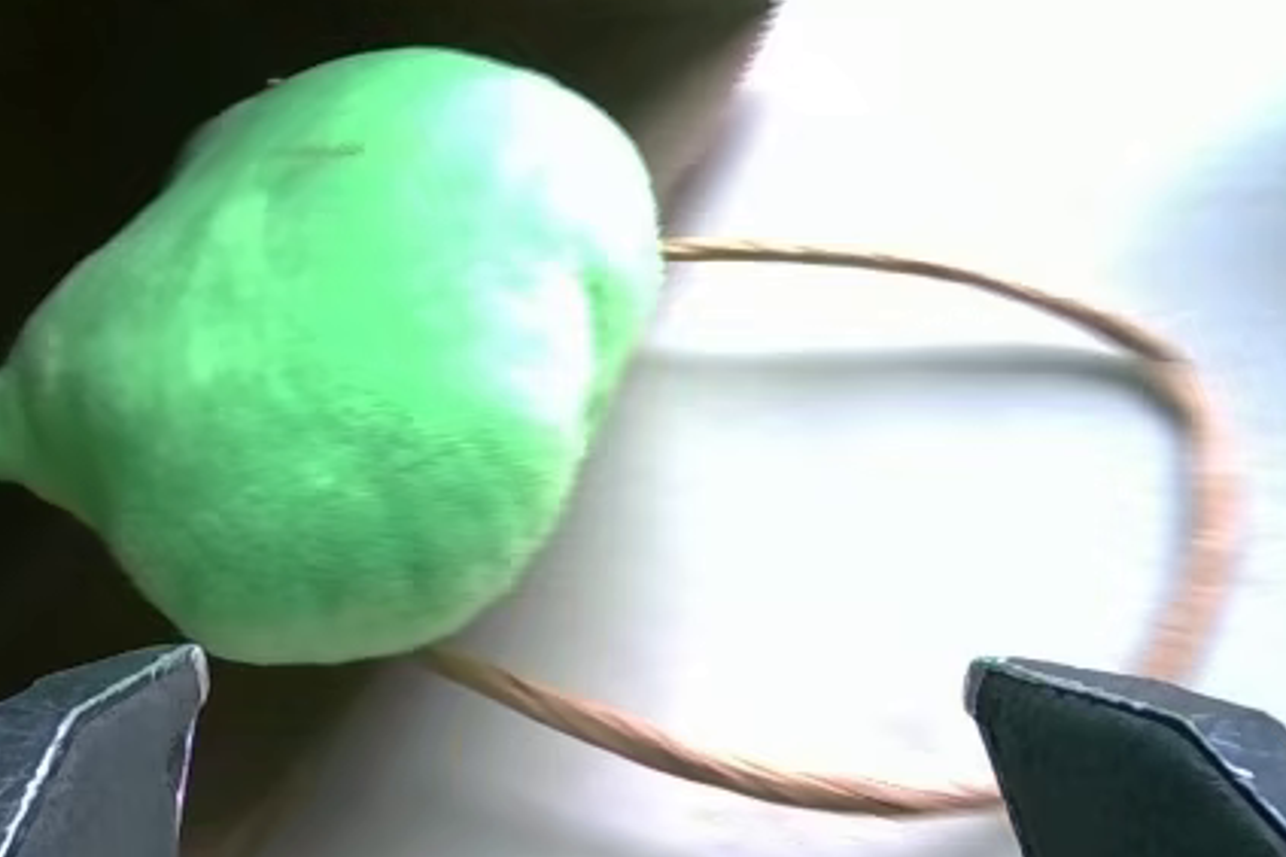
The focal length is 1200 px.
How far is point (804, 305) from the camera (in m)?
0.194
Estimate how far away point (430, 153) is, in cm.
14.7
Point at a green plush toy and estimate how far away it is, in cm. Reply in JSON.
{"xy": [317, 357], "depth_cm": 13.5}
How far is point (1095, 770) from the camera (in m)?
0.084
